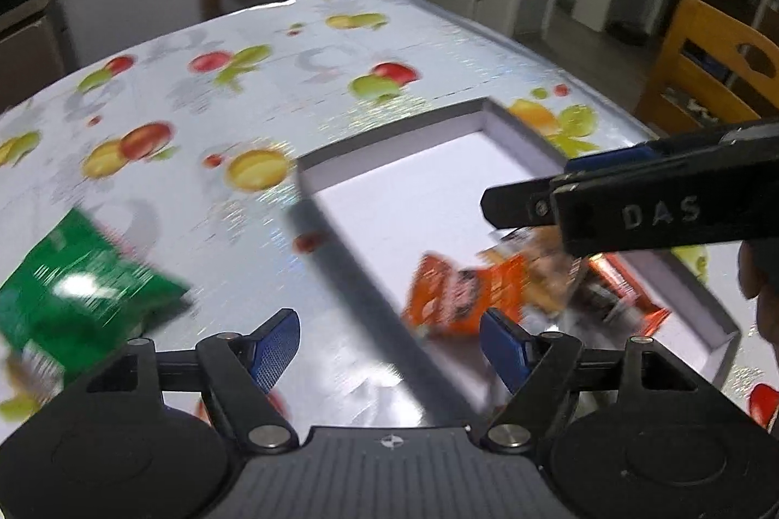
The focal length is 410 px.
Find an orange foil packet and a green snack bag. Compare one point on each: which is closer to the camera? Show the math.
Orange foil packet: pixel (447, 300), depth ≈ 22.8 cm
Green snack bag: pixel (75, 298), depth ≈ 17.2 cm
Compare the depths: 17.2 < 22.8
Closer: green snack bag
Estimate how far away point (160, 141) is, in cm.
34.8
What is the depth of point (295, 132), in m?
0.37
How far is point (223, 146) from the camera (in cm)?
34.7
